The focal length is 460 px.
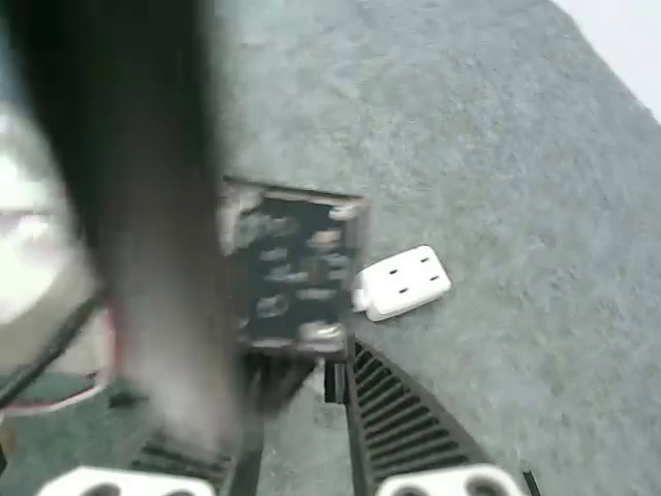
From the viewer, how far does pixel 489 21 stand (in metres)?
0.39

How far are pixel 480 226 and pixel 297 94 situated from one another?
15.2cm

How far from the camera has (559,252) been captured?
0.32 m

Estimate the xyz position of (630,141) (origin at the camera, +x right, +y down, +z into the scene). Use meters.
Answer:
(0.231, -0.086, 0.374)

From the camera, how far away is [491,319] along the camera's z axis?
0.938ft

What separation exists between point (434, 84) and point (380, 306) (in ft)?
0.60

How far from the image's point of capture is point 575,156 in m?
0.35

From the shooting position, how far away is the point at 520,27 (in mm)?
394

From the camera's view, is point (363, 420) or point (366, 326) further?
point (366, 326)

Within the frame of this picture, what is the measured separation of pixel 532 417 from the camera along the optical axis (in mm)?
269

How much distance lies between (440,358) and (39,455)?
0.673 feet

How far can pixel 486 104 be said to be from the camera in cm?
35.2

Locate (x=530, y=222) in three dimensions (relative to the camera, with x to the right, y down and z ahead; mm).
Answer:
(129, -18, 320)

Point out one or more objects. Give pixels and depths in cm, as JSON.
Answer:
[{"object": "white socket", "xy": [403, 280], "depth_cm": 26.0}]

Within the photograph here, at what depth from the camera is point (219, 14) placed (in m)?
0.33

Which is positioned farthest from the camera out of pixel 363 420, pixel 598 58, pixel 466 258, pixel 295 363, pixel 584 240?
pixel 598 58

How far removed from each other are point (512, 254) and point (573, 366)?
0.253 ft

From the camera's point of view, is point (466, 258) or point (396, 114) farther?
point (396, 114)
